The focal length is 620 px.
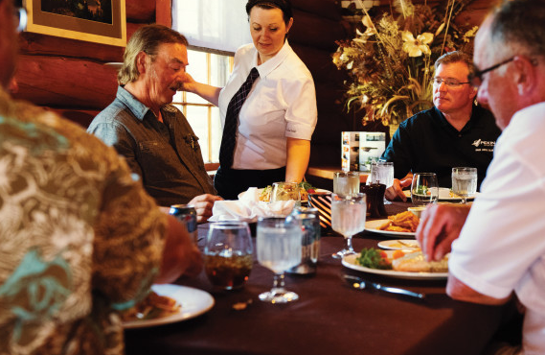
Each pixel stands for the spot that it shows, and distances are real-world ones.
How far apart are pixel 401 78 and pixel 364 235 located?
2.64 metres

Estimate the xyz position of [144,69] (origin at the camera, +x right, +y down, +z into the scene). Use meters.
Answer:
(-0.58, -0.49, 2.81)

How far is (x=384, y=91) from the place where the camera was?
4583 millimetres

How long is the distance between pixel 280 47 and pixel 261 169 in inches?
27.3

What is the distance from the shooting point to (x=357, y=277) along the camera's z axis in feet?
4.87

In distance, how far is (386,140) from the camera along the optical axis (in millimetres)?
5582

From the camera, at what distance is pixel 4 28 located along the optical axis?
922 mm

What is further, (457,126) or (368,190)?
(457,126)

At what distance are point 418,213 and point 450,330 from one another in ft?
3.40

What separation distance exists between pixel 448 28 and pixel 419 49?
555mm

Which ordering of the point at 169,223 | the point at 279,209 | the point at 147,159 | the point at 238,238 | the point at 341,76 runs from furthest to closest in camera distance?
1. the point at 341,76
2. the point at 147,159
3. the point at 279,209
4. the point at 238,238
5. the point at 169,223

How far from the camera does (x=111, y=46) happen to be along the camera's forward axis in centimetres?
351

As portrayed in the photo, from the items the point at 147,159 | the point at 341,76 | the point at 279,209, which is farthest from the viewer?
the point at 341,76

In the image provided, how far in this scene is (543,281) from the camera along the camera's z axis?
1.27 metres

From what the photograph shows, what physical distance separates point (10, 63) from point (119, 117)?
1.74 metres

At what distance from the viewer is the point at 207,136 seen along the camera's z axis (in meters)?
4.64

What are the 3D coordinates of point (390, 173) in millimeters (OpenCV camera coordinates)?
(543, -20, 2846)

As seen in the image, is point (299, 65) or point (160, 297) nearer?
point (160, 297)

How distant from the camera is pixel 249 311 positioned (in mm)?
1260

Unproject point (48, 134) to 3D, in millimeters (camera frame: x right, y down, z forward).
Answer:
(-303, -58, 851)

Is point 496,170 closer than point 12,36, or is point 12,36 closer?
point 12,36

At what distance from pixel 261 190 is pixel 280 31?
4.12ft

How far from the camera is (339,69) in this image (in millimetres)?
5302
